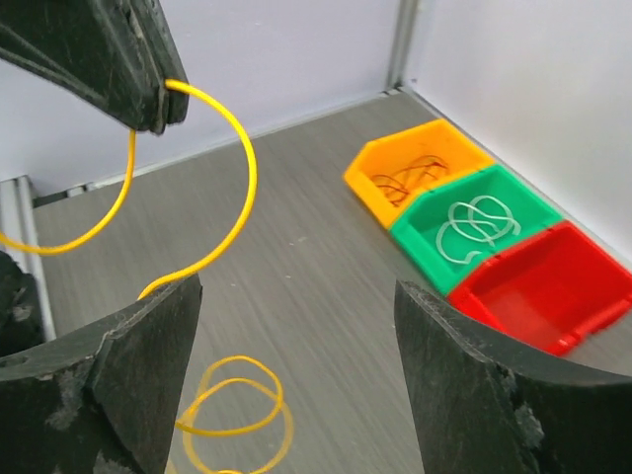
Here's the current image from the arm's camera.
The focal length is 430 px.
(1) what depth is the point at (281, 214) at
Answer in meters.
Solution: ~0.639 m
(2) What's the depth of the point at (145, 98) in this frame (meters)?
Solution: ~0.111 m
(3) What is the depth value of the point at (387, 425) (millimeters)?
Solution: ~452 mm
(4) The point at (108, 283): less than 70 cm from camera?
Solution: yes
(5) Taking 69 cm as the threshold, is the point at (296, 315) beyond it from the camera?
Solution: no
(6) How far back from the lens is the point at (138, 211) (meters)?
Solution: ~0.633 m
